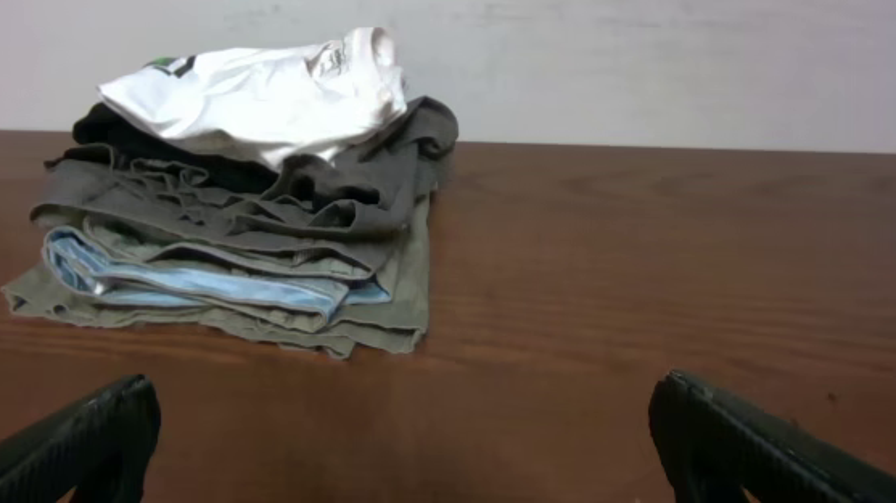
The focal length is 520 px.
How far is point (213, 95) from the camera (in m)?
0.377
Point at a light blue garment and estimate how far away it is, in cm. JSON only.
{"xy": [119, 283], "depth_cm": 32.9}
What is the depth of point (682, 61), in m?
0.575
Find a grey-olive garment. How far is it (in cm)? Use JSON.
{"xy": [333, 208], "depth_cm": 32.2}
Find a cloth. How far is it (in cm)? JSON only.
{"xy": [263, 106], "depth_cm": 36.7}
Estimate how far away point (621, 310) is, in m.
0.369
